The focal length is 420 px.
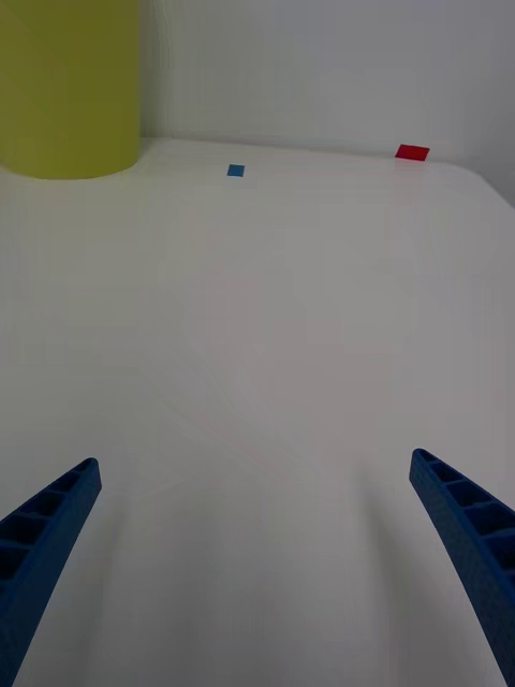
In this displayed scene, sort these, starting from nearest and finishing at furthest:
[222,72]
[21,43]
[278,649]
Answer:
[278,649] < [21,43] < [222,72]

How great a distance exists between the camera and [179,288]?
1.018 feet

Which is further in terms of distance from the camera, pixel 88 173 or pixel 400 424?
pixel 88 173

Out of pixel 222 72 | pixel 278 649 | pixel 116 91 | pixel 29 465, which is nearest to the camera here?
pixel 278 649

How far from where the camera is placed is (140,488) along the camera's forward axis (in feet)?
0.621

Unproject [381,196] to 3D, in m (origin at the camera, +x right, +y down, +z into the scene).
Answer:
(0.147, -0.172, 0.482)

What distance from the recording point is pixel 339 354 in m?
0.270

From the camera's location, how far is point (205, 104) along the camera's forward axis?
1.817 ft

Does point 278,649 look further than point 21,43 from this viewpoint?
No

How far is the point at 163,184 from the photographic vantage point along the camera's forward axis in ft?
1.498

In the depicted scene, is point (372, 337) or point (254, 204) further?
point (254, 204)

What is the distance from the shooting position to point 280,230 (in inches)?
15.57

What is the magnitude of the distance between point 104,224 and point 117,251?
51mm

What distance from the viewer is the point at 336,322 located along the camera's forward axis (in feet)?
0.971

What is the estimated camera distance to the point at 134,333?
10.56 inches

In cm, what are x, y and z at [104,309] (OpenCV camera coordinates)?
(-10.0, -2.5, 28.4)

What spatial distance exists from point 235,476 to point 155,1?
549mm

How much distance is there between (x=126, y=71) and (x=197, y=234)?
19.6 centimetres

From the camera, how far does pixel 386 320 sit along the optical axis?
30.2 centimetres

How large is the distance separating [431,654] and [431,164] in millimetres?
609

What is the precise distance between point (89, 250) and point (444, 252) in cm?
31.6

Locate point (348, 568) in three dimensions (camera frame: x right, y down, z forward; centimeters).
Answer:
(3.9, 9.1, 17.1)

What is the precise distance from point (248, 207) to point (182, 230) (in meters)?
0.084
